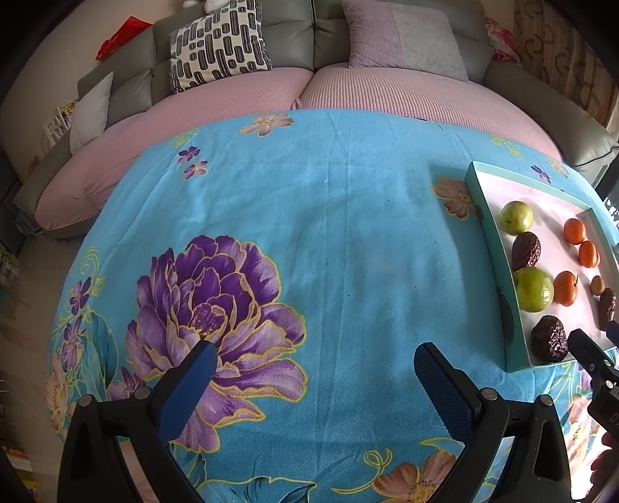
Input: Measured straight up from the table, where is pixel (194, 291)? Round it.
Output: It's 0 cm up.
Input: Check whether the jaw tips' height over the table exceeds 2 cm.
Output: Yes.
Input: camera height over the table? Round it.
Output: It's 16 cm up.
